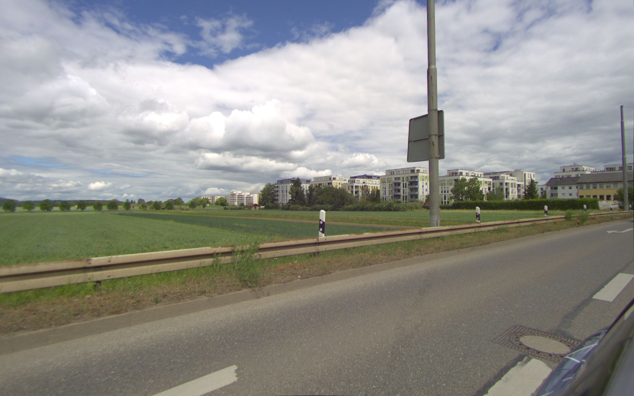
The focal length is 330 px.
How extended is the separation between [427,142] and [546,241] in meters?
5.67

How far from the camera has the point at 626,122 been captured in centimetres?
3147

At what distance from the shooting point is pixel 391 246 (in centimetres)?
799

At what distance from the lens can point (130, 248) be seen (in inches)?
640

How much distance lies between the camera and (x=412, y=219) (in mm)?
51819

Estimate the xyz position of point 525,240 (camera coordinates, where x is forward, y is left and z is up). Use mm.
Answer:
(11712, -7610, -1604)

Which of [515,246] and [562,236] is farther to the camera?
[562,236]

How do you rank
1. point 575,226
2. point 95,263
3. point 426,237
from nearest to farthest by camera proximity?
point 426,237 → point 95,263 → point 575,226

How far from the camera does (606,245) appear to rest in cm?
1103

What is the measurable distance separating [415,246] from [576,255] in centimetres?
458

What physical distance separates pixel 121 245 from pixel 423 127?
52.5 feet

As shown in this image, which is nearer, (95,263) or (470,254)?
(470,254)

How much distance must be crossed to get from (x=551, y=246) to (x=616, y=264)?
2849mm

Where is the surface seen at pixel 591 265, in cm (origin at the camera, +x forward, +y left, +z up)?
(760, -647, -159)

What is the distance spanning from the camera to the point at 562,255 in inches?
344

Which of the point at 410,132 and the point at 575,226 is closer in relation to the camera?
the point at 410,132

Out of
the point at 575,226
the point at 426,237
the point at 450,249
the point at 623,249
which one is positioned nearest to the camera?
the point at 450,249

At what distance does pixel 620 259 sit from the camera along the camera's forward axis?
821 centimetres

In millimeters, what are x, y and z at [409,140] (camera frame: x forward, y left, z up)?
(11626, -3449, 1842)

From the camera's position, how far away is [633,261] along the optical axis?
8.06 meters

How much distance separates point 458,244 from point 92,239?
22729mm

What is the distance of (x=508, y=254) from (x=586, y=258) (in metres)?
1.79

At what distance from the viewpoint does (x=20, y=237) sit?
2189cm
